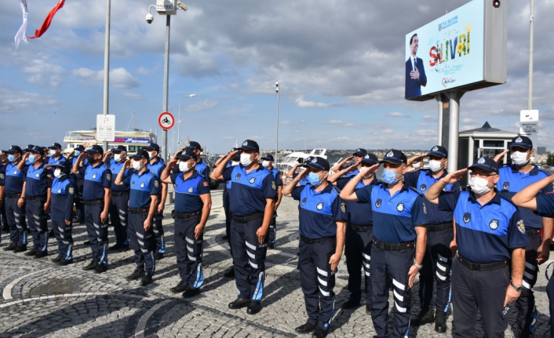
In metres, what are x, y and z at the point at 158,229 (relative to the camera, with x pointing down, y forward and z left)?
(1.25, 8.26, 2.45)

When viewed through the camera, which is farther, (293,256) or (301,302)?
(293,256)

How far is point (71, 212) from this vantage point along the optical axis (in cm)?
743

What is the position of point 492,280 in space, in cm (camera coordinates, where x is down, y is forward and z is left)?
(95, 341, -183)

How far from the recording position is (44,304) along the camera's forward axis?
5.34 meters

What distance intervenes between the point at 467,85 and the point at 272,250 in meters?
9.42

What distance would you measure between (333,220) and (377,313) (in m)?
1.09

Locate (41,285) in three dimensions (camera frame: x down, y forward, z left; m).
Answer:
(1.79, 6.19, 3.63)

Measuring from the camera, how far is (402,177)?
168 inches

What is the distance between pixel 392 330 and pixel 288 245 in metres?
5.28

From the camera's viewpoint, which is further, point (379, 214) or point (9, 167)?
point (9, 167)

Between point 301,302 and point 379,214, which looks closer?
point 379,214

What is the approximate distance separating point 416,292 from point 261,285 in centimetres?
244

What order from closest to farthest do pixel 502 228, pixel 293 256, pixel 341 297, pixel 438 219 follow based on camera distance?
1. pixel 502 228
2. pixel 438 219
3. pixel 341 297
4. pixel 293 256

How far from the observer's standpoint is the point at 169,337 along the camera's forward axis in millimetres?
4414

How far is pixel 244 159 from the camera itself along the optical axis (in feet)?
18.3

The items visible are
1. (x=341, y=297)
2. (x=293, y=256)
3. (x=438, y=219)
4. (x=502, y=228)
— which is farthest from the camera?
(x=293, y=256)

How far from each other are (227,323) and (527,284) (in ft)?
11.3

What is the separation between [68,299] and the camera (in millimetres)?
5527

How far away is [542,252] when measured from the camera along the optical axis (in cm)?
448

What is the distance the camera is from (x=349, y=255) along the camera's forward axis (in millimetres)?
5703

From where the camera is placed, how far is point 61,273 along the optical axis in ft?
22.4

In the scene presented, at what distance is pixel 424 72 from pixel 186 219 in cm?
1329
